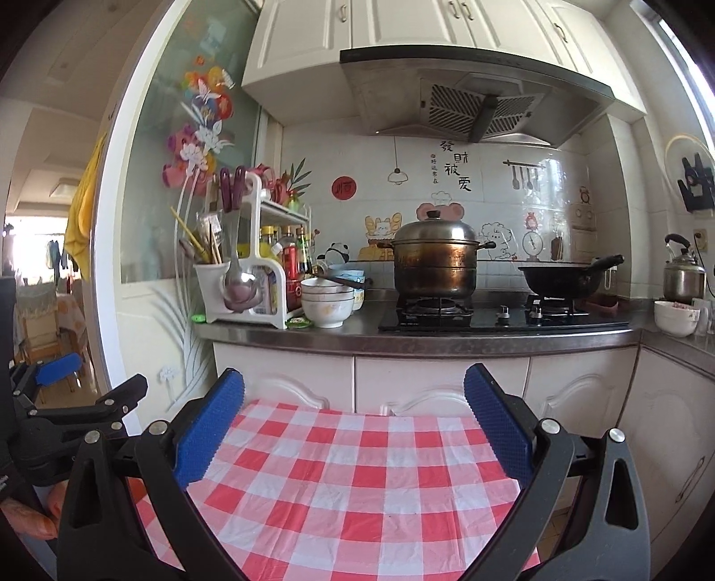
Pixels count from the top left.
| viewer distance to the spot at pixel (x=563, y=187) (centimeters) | 87.0 |
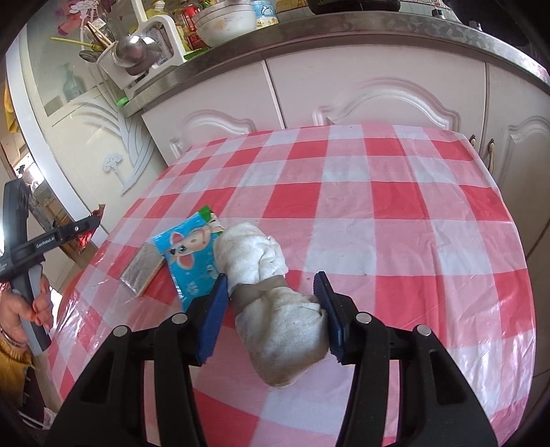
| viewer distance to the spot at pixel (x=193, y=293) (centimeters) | 15.0 |
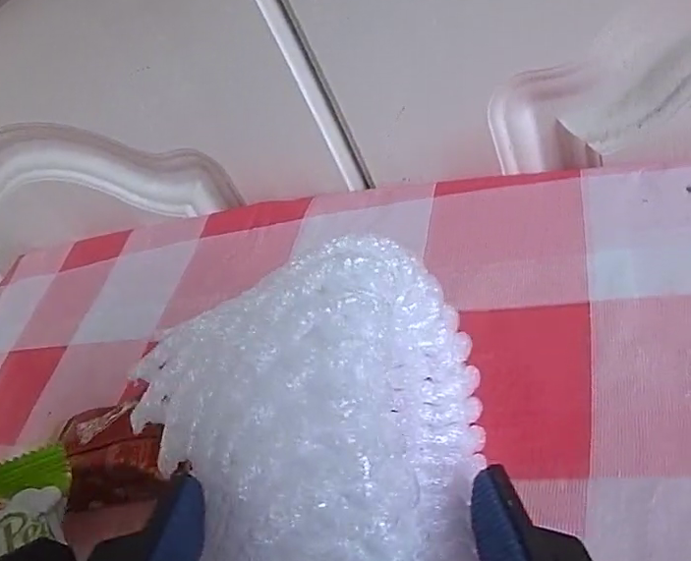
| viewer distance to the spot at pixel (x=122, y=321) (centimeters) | 25.0 |
